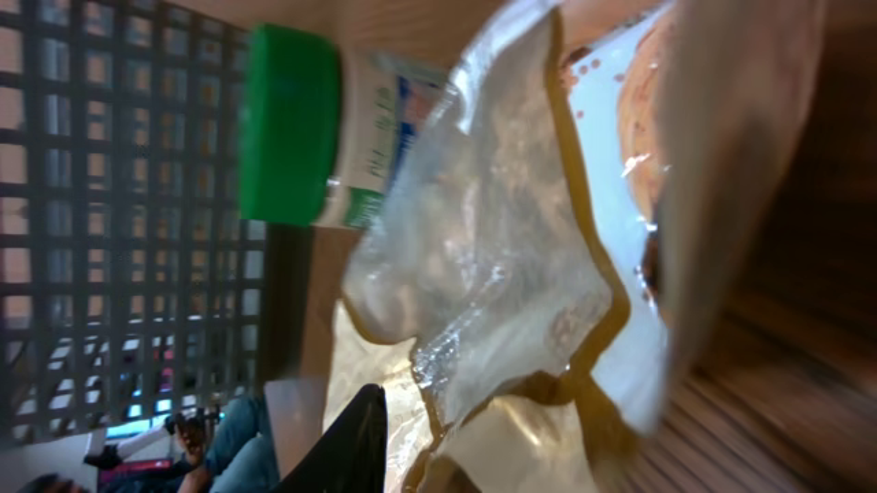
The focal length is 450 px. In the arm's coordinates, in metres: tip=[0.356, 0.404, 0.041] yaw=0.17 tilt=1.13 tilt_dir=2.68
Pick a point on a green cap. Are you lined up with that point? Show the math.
Green cap: pixel (291, 122)
Going straight down, the gripper lands at: (570, 390)
Error right in the picture ≈ -0.066 m
Error up in the picture ≈ 0.084 m
Picture right, in the arm's axes = (cos(yaw), sin(yaw)) = (cos(0.17), sin(0.17)) = (0.986, 0.169)
Picture up, in the arm's axes = (-sin(yaw), cos(yaw)) = (-0.169, 0.986)
Move = error right × picture right + error up × picture up = -0.066 × (0.986, 0.169) + 0.084 × (-0.169, 0.986) = (-0.079, 0.072) m
Target = tip + move = (0.356, 0.404) + (-0.079, 0.072) = (0.277, 0.476) m
Distance to move = √((-0.079)² + 0.072²) = 0.107 m
Lined up (within 0.02 m)? 0.107 ≥ 0.02, so no
